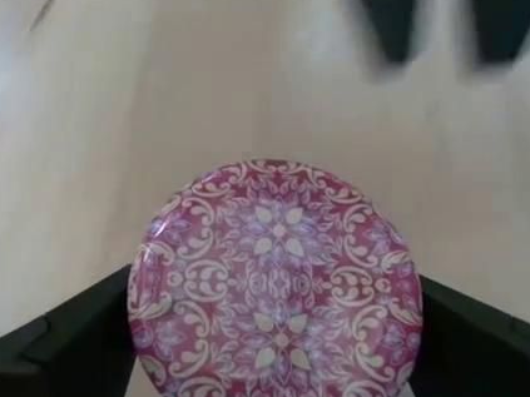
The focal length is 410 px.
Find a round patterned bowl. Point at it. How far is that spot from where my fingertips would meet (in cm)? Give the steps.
Where the fingertips would meet: pixel (269, 283), depth ≈ 10.9 cm
Round patterned bowl: pixel (275, 287), depth ≈ 8.2 cm
Ahead = object depth - fingertip depth = 8.2 - 10.9 = -2.7 cm
Right of the fingertips ≈ -0.1 cm
Down from the fingertips ≈ -0.4 cm
Straight-line distance = √(ahead² + right² + down²) = √((-2.7)² + (-0.1)² + (-0.4)²) = 2.7 cm
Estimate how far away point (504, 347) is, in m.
0.06
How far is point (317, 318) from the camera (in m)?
0.08
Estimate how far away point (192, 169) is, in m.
0.14
